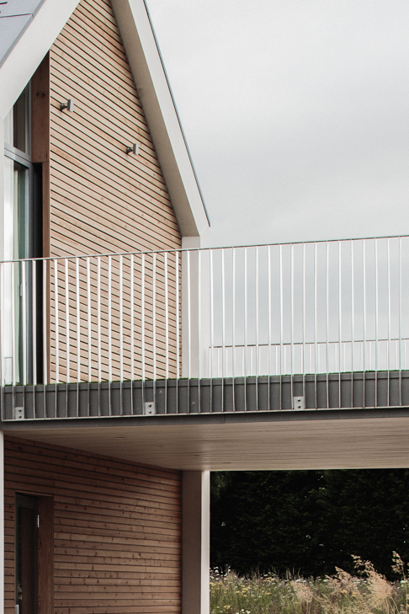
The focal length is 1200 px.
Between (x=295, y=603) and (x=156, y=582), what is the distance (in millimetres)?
5508

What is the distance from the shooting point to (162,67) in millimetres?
13860

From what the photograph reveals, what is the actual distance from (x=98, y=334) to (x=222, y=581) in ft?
29.8

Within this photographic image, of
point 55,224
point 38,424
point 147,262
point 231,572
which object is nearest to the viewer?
point 38,424

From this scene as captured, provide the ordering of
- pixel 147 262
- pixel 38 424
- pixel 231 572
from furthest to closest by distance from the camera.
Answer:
pixel 231 572
pixel 147 262
pixel 38 424

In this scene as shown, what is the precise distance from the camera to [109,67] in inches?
511

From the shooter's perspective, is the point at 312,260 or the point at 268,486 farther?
the point at 268,486

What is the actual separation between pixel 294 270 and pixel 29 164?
2833mm

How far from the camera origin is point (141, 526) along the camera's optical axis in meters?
12.9

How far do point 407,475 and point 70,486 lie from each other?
10.8 m

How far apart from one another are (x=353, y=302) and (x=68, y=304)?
2.66 meters

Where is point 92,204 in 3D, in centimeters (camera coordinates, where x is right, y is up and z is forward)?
(-113, 104, 1219)

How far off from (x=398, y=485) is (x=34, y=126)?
11.9 meters

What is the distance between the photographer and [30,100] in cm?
1143

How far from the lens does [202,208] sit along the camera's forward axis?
1462cm

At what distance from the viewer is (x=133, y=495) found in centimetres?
1274

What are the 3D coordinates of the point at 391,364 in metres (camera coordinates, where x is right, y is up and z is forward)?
(1.50, -0.46, 9.57)

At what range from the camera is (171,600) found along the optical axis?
1355 cm

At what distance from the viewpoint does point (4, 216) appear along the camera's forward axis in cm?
1053

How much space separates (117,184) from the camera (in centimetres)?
1291

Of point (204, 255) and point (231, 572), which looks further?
point (231, 572)

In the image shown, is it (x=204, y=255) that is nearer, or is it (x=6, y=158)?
(x=6, y=158)

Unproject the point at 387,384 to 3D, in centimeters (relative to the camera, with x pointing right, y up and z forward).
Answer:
(135, -57, 887)
